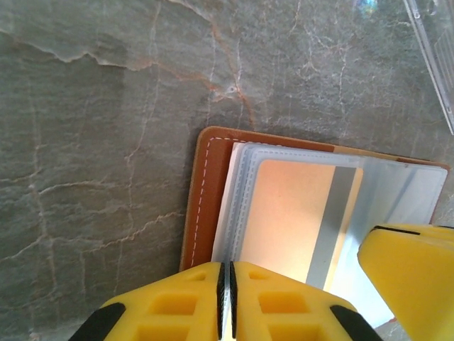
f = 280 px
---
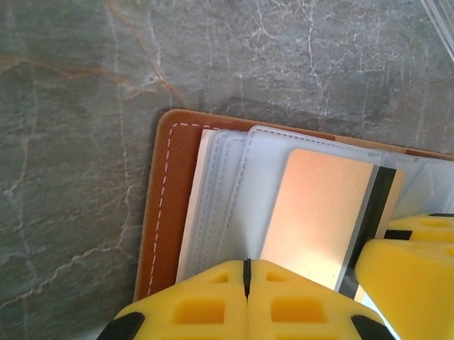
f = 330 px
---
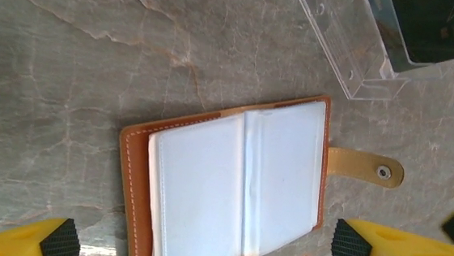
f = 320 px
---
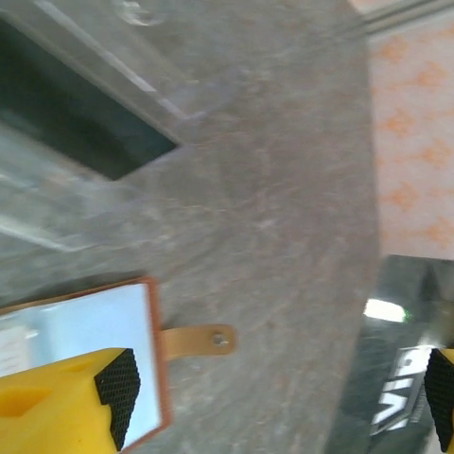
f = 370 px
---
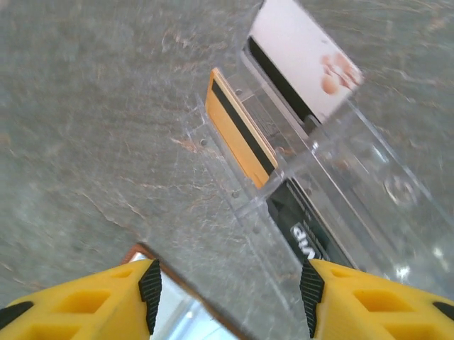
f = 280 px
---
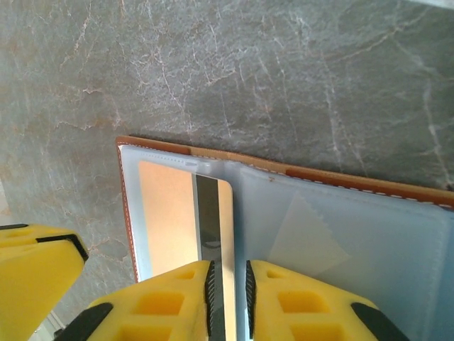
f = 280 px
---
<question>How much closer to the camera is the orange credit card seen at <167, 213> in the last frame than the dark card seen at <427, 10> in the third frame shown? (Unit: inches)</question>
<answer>2.9 inches</answer>
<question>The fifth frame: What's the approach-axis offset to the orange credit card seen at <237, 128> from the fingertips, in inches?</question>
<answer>About 5.0 inches</answer>
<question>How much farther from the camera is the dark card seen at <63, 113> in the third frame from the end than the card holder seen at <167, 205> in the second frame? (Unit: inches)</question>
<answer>3.0 inches</answer>
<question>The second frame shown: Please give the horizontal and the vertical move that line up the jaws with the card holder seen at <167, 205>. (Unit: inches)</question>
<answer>Left 0.8 inches / up 1.0 inches</answer>
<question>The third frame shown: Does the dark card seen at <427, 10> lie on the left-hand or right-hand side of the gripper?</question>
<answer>Right</answer>
